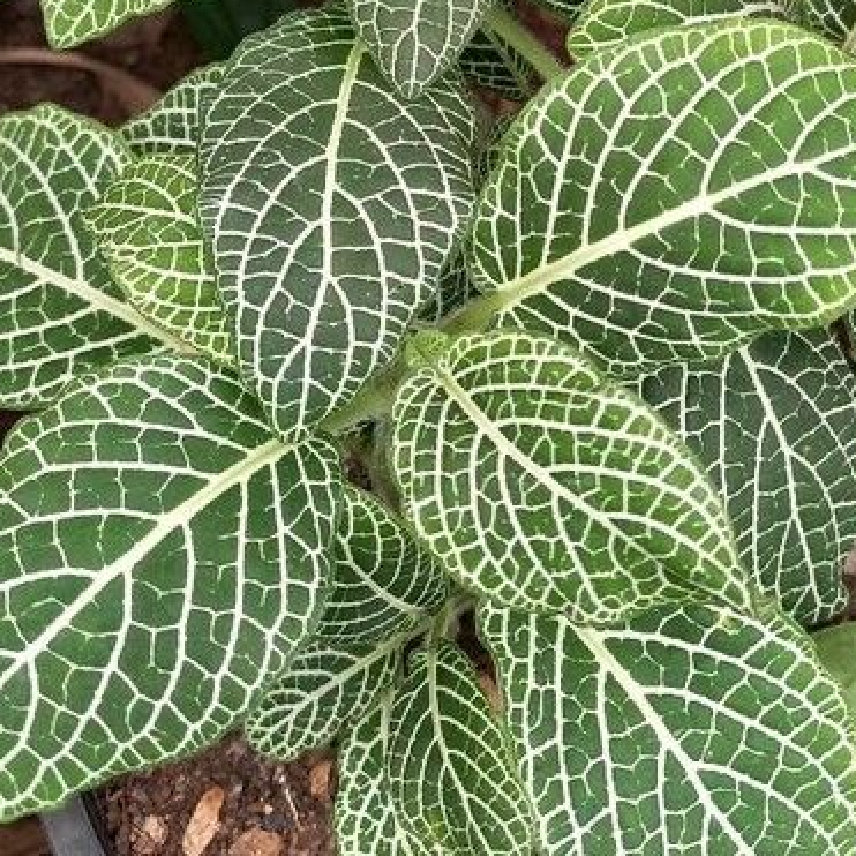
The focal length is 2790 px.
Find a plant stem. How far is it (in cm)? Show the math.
Position in the image: (524, 42)
Endpoints: (490, 12), (561, 74)
Span in the image = √((561 − 490)² + (74 − 12)²) = 94 px
True span ≈ 1.6 cm
Distance from the camera = focal length × true span / span in the image = 2790 × 1.6 / 94 = 47.5 cm
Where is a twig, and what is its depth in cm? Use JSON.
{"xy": [51, 58], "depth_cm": 64.6}
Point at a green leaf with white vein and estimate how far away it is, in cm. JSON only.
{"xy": [707, 192], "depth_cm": 41.1}
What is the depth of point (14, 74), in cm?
64.6
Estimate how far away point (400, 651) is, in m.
0.471
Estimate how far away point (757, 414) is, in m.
0.454
